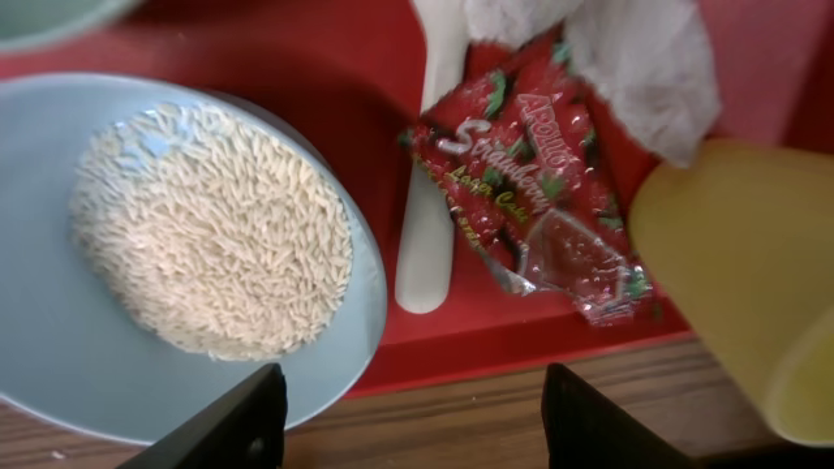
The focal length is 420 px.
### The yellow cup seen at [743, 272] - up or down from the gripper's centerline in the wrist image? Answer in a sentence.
Move up in the image.

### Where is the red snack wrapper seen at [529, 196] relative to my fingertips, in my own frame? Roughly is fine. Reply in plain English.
40 mm right, 19 mm up and 71 mm forward, relative to the hand.

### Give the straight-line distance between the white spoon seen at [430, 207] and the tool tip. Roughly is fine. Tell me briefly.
Roughly 77 mm.

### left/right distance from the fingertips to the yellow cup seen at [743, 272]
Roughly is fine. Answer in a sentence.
I'd say 91 mm right.

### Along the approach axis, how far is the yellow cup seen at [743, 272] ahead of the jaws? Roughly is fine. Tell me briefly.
Close to 30 mm.

